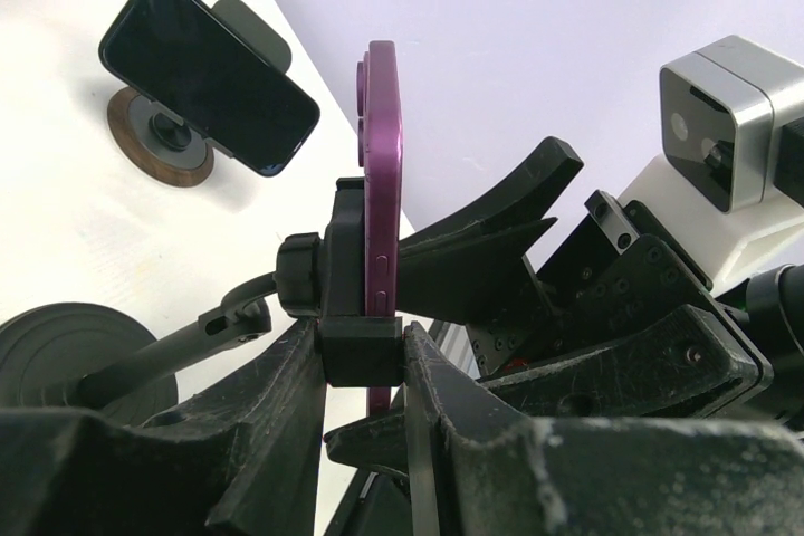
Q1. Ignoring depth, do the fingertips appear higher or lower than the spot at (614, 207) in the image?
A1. The fingertips are lower in the image.

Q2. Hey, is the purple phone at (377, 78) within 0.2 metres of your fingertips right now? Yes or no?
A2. yes

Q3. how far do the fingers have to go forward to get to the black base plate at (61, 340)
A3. 0.058 metres forward.

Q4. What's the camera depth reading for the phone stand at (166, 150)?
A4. Estimated at 0.393 metres.

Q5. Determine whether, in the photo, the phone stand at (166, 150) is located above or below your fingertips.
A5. The phone stand at (166, 150) appears above the fingertips in the photo.

